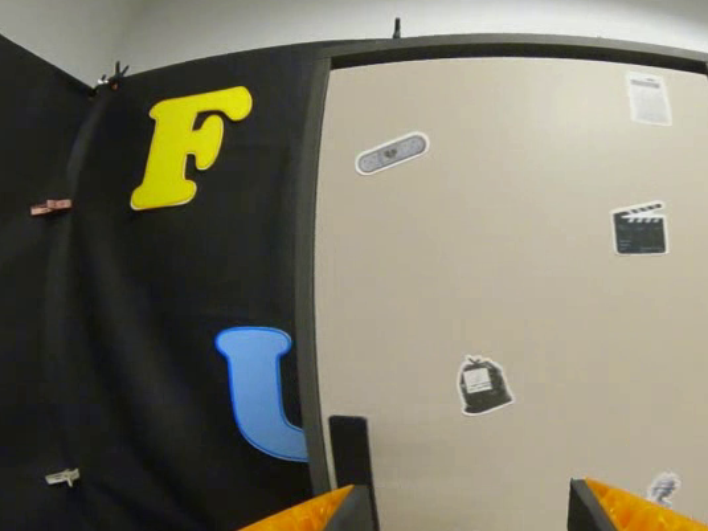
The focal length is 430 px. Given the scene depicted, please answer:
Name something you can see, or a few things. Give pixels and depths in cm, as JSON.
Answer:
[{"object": "cabinet door", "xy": [527, 342], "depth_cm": 28.5}, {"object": "dark handle", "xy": [351, 460], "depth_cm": 32.4}]

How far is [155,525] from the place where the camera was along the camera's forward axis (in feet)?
2.47

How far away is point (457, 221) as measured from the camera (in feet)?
1.02

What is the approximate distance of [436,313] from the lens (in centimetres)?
31.1

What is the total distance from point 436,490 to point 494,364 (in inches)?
5.15

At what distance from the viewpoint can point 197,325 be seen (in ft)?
2.69

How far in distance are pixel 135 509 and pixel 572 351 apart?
991mm

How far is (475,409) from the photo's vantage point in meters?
0.29

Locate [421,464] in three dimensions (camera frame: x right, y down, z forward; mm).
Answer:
(45, 177, 304)

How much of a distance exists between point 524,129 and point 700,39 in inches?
45.29

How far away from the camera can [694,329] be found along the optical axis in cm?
24.0

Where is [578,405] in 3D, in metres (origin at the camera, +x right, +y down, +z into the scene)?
(0.159, 0.117, 0.267)

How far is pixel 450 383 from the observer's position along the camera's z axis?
0.30m

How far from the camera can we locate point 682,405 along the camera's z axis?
9.32 inches

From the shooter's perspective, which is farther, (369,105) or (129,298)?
(129,298)

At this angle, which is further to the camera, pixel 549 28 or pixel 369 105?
pixel 549 28

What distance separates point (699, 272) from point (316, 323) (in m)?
0.30
